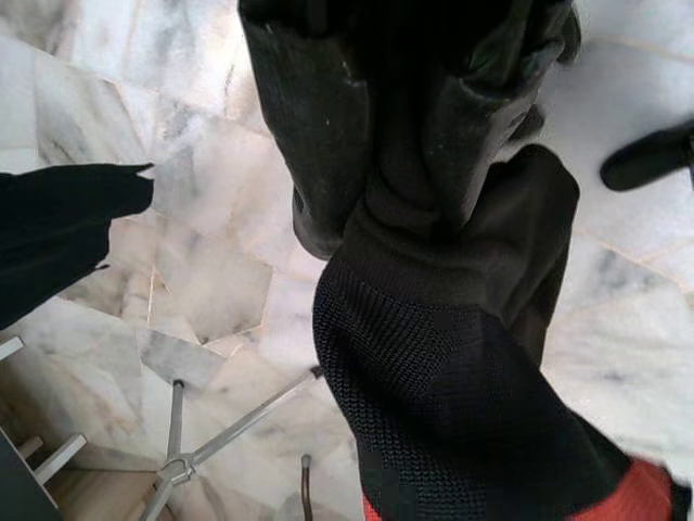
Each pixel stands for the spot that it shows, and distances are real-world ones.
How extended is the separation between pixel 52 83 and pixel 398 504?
1132mm

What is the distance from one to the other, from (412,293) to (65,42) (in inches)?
42.19

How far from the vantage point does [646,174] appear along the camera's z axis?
24.33 inches

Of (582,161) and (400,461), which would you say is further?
(582,161)

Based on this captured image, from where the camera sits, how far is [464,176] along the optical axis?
0.225 feet

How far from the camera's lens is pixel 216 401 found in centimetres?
116.2

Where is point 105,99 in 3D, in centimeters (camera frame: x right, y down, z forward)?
(-49.8, -35.4, 88.1)

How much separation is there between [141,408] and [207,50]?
1022 mm

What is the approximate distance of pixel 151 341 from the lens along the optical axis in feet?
3.741

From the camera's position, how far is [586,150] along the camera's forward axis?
65.0 cm

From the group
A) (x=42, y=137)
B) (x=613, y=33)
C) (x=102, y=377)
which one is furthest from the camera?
(x=102, y=377)

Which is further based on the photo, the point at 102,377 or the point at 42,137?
the point at 102,377

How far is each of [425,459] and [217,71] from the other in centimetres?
85.0

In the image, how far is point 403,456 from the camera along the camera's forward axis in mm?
73

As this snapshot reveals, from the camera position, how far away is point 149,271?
104.3 cm

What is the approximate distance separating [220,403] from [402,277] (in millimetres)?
1193

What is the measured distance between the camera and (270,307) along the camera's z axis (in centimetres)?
97.6

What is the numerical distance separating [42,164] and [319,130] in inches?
47.52

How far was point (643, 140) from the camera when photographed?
615 millimetres

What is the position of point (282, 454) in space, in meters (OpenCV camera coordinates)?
(-0.176, 0.501, 1.172)

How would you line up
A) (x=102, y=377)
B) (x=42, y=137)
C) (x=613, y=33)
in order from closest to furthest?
(x=613, y=33) → (x=42, y=137) → (x=102, y=377)

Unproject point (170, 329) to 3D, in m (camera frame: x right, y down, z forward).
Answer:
(-0.451, 0.151, 1.100)

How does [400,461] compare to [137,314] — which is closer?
[400,461]
